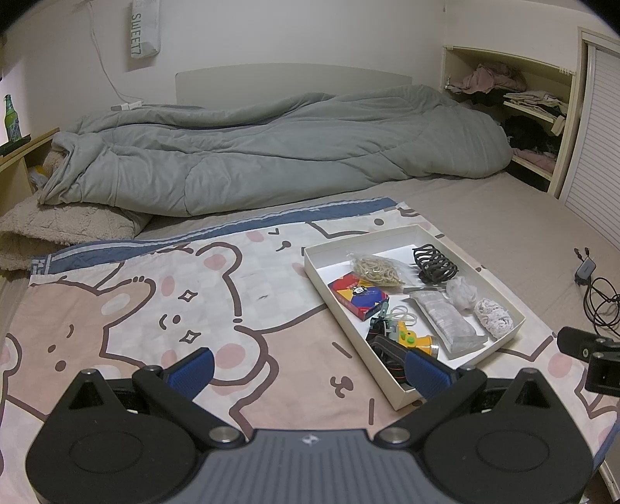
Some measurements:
The direct distance between the bear-print blanket near (163,310) and the grey duvet near (271,155) works out to 534 mm.
The distance from the spot at (538,274) to the spot at (104,264) is 1023 mm.
In the real scene, the spot at (279,112) and the spot at (159,267) are separated by 776 mm, point to point.
Relative to the camera, the bear-print blanket near (163,310) sits at a depth of 456 mm.
The camera depth at the grey duvet near (271,155) is 765 mm.
